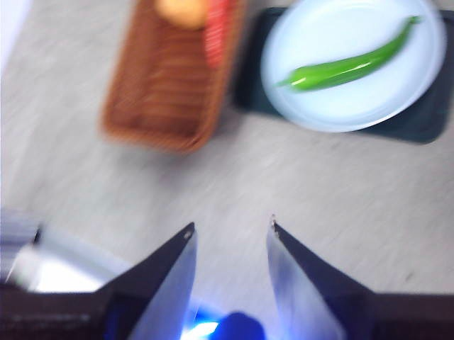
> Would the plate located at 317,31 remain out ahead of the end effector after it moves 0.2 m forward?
yep
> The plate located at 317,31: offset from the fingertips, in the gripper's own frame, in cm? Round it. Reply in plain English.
The hand-frame displacement from the fingertips to the plate located at 317,31 is 11 cm right, 9 cm up and 36 cm forward.
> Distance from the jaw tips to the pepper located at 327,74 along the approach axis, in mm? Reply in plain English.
For the fingertips to be even with the pepper located at 327,74, the arm must advance 297 mm.
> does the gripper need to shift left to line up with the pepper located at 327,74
nope
